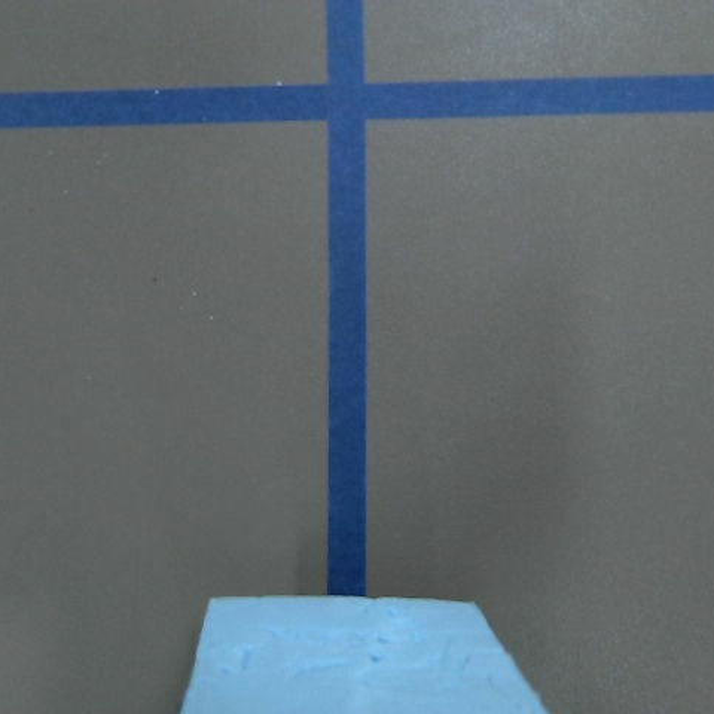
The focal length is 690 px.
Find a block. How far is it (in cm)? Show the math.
Position in the image: (275, 655)
Endpoints: (197, 655), (509, 655)
Apparent size = 509 - 197 = 312 px
Real size ≈ 6.1 cm
Depth = focal length × real size / apparent size = 690 × 6.1 / 312 = 13.5 cm
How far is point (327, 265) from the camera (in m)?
0.183
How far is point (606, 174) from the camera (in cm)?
18.0
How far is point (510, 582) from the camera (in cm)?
17.6
